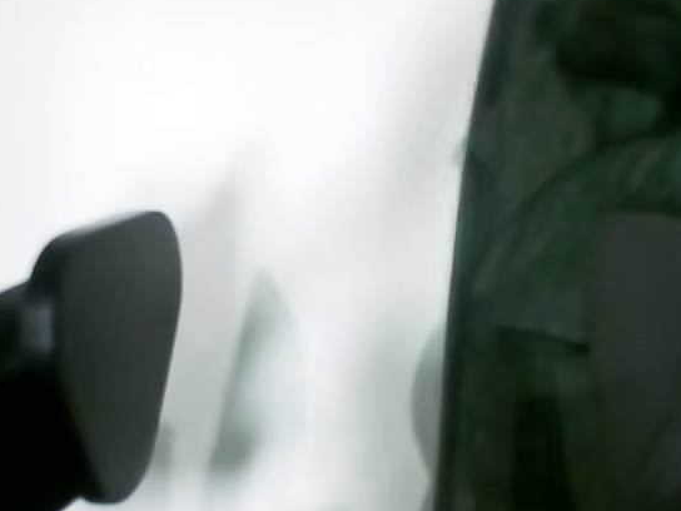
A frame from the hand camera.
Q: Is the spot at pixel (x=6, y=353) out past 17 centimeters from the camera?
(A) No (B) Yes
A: A
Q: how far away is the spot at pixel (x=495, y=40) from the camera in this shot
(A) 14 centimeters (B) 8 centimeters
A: A
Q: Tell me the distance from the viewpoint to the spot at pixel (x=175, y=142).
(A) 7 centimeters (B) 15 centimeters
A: B
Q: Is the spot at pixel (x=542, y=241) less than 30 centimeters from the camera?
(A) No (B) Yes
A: B
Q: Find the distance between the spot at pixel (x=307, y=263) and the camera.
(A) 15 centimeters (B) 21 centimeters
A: A
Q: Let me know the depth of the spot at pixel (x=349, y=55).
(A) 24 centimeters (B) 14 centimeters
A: B
